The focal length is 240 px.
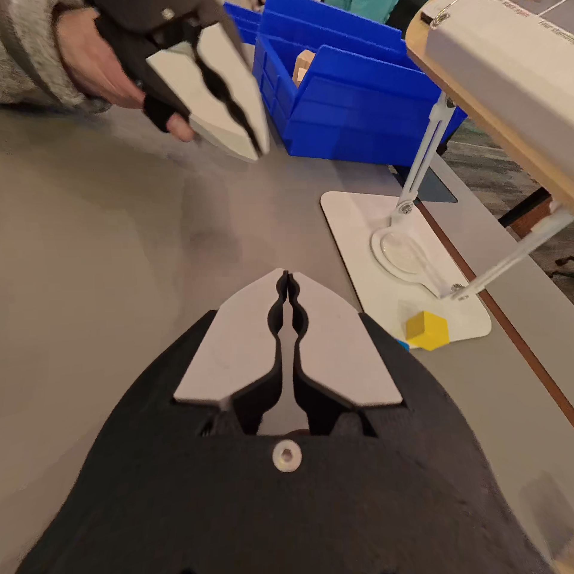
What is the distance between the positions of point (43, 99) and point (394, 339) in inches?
15.49

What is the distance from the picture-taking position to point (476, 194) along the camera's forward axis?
2.322 meters

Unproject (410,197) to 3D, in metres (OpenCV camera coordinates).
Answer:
(0.163, -0.118, 0.317)

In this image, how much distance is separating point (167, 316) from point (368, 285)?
19.9 centimetres

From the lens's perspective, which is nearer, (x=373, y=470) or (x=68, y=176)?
(x=373, y=470)

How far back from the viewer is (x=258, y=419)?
16.9 centimetres

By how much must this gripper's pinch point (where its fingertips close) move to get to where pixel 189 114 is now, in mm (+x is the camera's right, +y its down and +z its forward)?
(-71, -118, 30)

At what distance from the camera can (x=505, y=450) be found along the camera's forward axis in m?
0.208

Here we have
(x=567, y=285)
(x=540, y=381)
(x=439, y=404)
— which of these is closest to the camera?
(x=439, y=404)

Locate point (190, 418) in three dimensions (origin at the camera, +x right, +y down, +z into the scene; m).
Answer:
(-0.024, 0.033, 0.060)

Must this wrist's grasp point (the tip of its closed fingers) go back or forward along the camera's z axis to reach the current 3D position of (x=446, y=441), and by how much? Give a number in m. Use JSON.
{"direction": "back", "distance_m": 0.088}

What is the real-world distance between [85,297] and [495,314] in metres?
0.427

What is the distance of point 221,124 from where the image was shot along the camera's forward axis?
18.2 cm

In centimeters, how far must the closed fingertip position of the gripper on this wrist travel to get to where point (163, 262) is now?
13.3

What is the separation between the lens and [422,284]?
28.4cm

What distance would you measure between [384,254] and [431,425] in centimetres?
25.2

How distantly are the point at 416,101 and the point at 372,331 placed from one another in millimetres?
389

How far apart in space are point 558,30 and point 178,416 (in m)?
0.302

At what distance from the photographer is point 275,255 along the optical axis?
0.254m

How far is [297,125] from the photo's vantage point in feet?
1.048

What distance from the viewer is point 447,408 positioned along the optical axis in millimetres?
64

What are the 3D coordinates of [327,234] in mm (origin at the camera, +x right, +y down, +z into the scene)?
(49, -63, 293)

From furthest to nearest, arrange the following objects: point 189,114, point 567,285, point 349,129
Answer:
1. point 567,285
2. point 349,129
3. point 189,114

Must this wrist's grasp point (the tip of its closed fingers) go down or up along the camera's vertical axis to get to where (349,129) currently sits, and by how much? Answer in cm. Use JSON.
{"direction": "up", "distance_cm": 21.8}

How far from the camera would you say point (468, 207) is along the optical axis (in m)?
0.428

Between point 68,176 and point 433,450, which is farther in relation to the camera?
point 68,176

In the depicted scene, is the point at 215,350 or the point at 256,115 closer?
the point at 215,350
